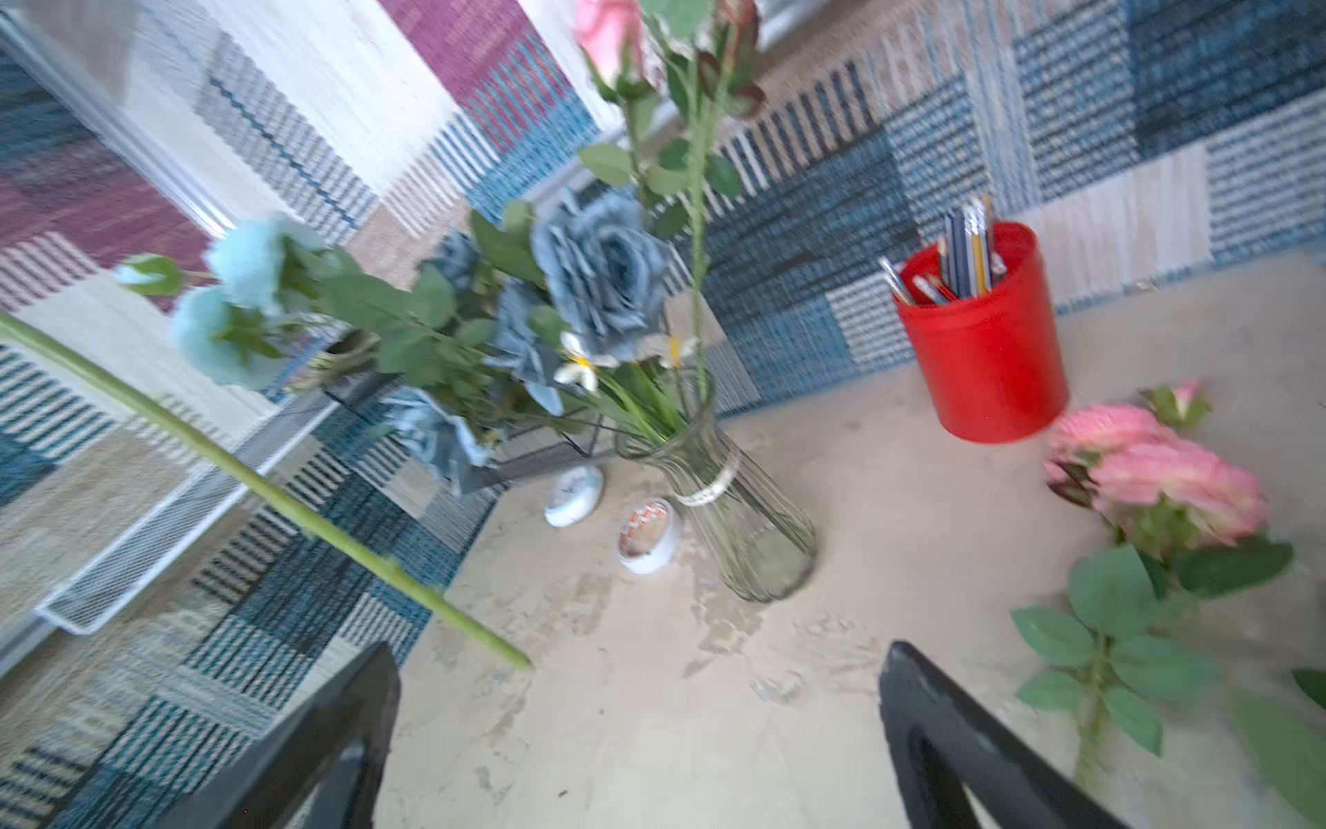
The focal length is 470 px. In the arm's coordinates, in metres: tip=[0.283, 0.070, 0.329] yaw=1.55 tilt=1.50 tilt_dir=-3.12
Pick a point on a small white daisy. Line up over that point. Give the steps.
Small white daisy: at (582, 365)
Where the gripper would land: below the image
Offset right in the image ≈ -0.061 m
Offset up in the image ≈ 0.211 m
Image right, in the arm's axes = (cos(yaw), sin(yaw)) = (cos(1.55), sin(1.55)) = (0.021, 1.000)
Image up, in the arm's axes = (-sin(yaw), cos(yaw)) = (-1.000, 0.021)
Move = offset right · image right + offset up · image up = -0.061 · (0.021, 1.000) + 0.211 · (-1.000, 0.021) = (-0.212, -0.057) m
Goal = tip + move = (0.283, 0.070) + (-0.212, -0.057) = (0.071, 0.013) m
Distance to move = √((-0.212)² + (-0.057)²) = 0.220 m
Lined up before the move (within 0.02 m)? 0.220 ≥ 0.02, so no
